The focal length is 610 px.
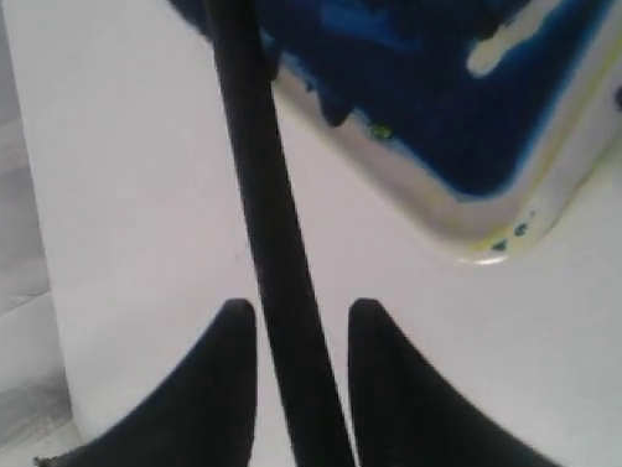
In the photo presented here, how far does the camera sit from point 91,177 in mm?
468

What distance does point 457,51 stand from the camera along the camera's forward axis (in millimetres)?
157

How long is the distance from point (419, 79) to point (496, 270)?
0.058 metres

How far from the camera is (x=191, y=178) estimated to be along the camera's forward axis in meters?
0.317

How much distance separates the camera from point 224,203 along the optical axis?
0.295 meters

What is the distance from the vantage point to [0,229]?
704 millimetres

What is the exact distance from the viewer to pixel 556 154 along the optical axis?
0.148 meters

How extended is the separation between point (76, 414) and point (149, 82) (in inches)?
29.19

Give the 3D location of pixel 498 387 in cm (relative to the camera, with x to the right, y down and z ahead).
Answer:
(5.6, 4.6, 19.2)

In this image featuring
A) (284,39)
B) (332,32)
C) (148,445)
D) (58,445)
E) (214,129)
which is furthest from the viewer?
(58,445)

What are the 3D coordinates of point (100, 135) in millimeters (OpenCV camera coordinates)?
(-145, -67, 414)

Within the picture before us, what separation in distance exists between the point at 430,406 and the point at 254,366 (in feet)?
0.085

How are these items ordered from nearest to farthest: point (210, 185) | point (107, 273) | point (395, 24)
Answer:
point (395, 24) < point (210, 185) < point (107, 273)

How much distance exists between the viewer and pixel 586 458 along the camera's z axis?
175 millimetres

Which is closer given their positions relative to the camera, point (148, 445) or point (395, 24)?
point (148, 445)

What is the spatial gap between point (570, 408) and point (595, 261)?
46 millimetres

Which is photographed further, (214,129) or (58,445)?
(58,445)

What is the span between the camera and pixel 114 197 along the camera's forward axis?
435 mm

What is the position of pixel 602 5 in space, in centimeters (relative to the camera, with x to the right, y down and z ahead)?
(6.1, -4.7, 12.6)

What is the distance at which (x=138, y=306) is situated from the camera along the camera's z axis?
477 mm

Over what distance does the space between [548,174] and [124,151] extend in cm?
29.6

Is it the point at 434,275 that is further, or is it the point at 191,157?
the point at 191,157

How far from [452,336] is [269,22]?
0.124m
